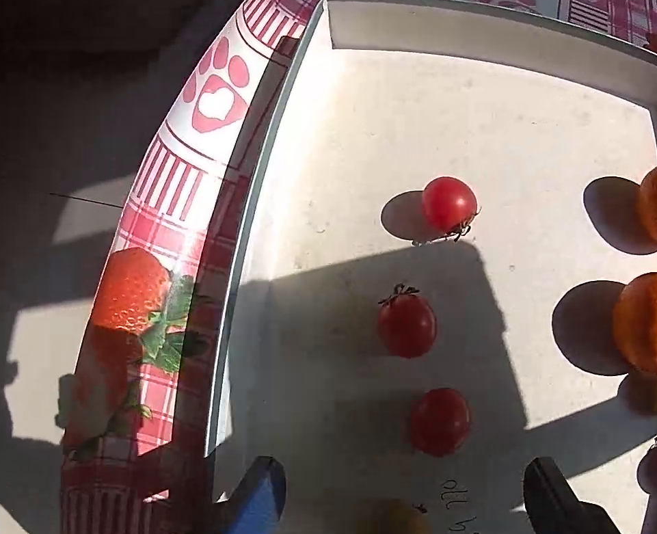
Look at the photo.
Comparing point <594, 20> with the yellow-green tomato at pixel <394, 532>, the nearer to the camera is the yellow-green tomato at pixel <394, 532>.
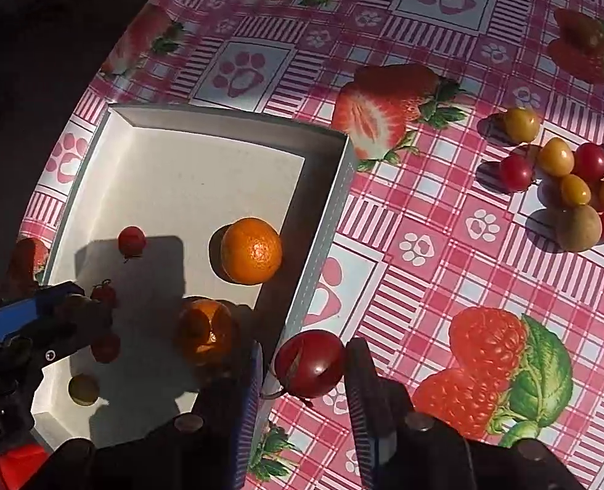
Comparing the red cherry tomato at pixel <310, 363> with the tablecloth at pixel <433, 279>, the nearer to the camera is the red cherry tomato.
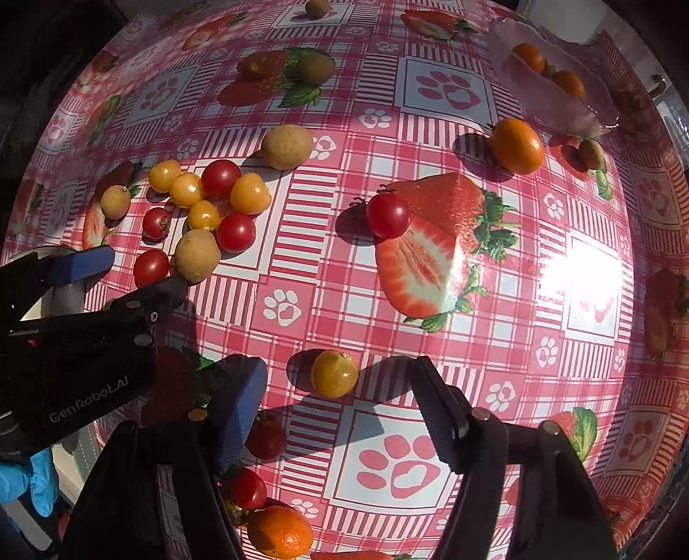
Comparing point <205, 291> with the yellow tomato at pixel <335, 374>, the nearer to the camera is the yellow tomato at pixel <335, 374>.
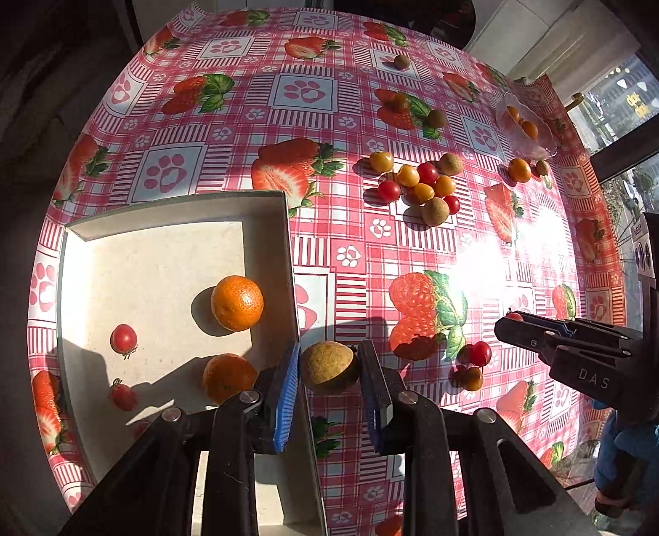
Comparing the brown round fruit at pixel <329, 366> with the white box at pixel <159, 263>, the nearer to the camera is the brown round fruit.
